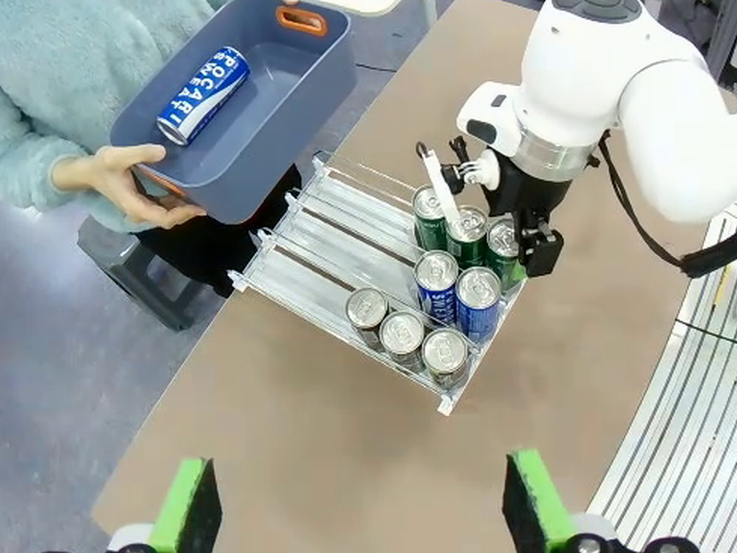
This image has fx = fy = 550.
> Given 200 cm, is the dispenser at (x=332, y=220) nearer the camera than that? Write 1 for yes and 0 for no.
1
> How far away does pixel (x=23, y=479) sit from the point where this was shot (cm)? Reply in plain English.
In camera coordinates, pixel (x=23, y=479) has a depth of 167.3 cm.
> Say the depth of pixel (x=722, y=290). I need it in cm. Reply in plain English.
Seen from the camera, pixel (x=722, y=290) lies at a depth of 81.5 cm.
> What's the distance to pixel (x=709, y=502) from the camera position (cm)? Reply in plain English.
Pixel (x=709, y=502) lies at roughly 68.1 cm from the camera.
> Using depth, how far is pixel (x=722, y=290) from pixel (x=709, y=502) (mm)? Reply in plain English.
A string stretched from pixel (x=722, y=290) to pixel (x=709, y=502) would measure 366 mm.
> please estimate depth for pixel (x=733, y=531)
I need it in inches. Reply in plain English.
From where the picture was taken, pixel (x=733, y=531) is about 25.7 in away.
